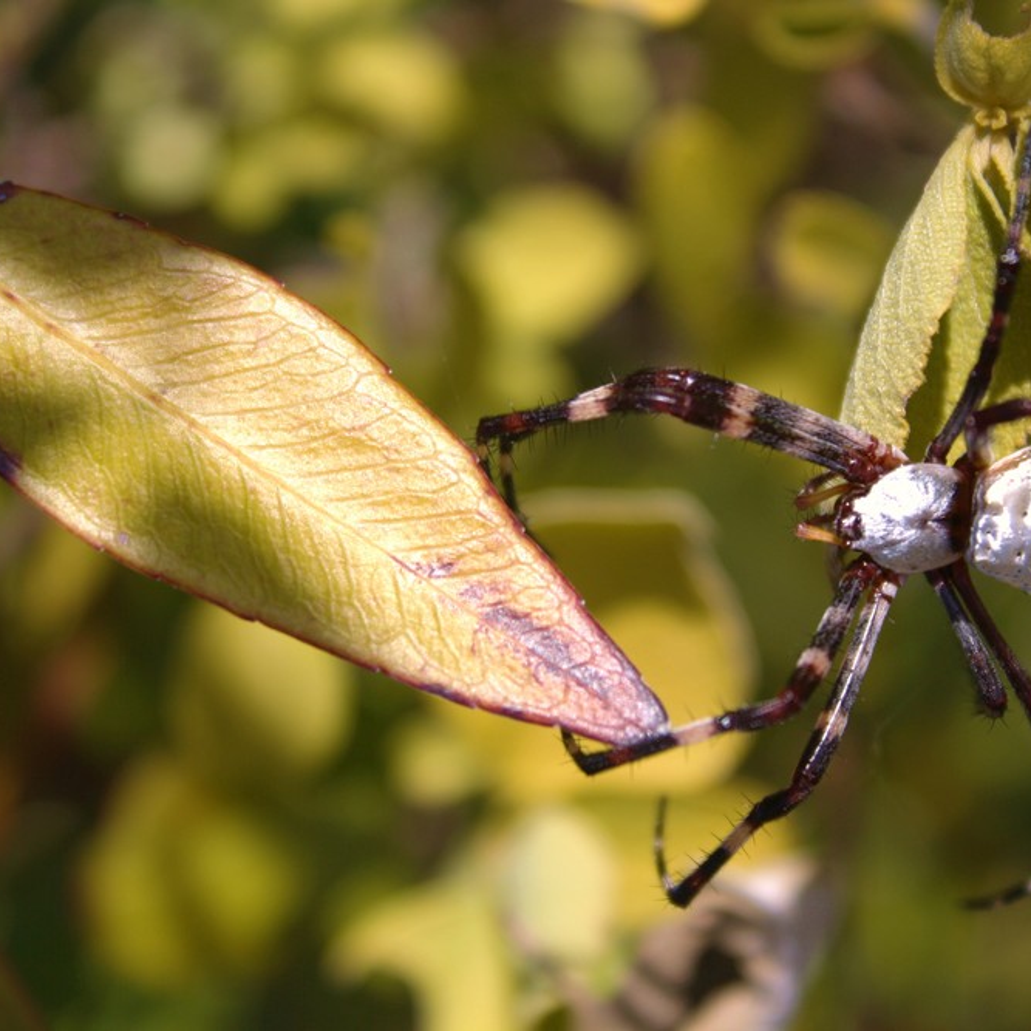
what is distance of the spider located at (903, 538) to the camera That's 12.1 cm.
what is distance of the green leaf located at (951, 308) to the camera That's 10.0 cm.
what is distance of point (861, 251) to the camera That's 13.6 cm.
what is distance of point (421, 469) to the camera That's 9.3 cm.
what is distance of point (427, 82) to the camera That's 15.5 cm.
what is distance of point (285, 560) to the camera That's 9.3 cm.
